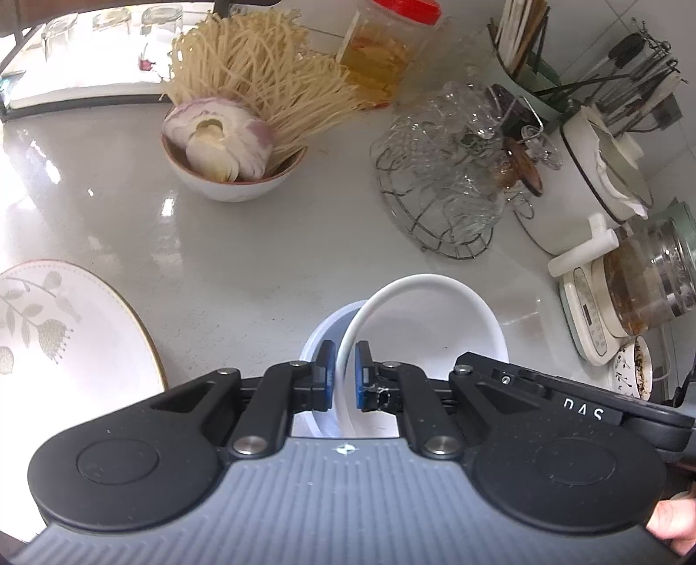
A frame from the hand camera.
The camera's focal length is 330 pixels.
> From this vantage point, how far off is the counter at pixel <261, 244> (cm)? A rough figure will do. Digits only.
26
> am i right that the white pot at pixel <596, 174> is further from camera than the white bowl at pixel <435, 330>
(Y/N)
Y
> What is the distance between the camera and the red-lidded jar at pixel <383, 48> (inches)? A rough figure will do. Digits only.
12
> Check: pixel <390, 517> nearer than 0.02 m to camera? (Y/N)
N
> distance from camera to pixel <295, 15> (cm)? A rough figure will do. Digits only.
22
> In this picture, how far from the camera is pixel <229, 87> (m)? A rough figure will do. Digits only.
0.20
